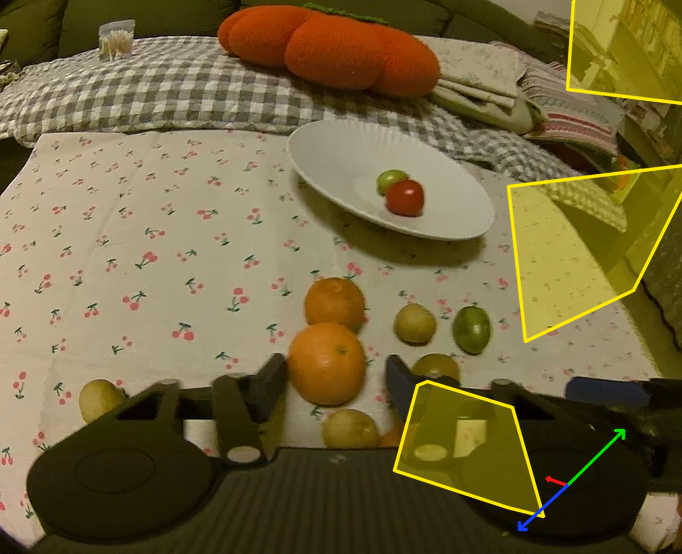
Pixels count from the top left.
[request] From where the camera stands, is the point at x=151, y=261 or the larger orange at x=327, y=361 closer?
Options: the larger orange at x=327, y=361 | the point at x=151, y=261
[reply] the larger orange at x=327, y=361
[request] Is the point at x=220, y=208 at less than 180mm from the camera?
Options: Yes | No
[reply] No
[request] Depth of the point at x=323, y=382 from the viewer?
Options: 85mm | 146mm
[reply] 146mm
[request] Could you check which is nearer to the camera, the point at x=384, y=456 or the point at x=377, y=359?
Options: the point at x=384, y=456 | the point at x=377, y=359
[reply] the point at x=384, y=456
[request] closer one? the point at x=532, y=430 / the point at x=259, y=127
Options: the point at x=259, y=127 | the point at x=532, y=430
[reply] the point at x=532, y=430
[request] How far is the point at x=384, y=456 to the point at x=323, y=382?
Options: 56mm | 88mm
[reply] 88mm
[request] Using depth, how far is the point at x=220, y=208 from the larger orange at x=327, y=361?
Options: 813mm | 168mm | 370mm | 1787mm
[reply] 168mm
